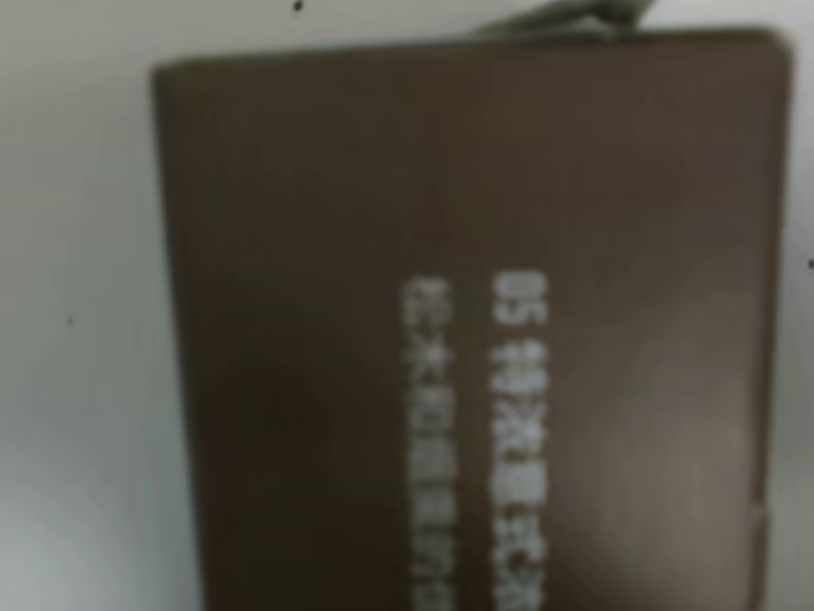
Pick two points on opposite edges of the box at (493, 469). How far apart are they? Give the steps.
Physical size ≈ 3.7 cm
Edges: (192, 469), (764, 469)
Size in pixels = 764 − 192 = 572 px
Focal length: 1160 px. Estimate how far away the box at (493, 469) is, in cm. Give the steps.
Depth = focal length × physical size ÷ size in pixels = 1160 × 3.7 ÷ 572 = 7.5 cm
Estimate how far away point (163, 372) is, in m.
0.154
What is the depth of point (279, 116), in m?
0.070
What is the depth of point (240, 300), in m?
0.074
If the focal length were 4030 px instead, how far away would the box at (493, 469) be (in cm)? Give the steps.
Depth = focal length × physical size ÷ size in pixels = 4030 × 3.7 ÷ 572 = 26.1 cm
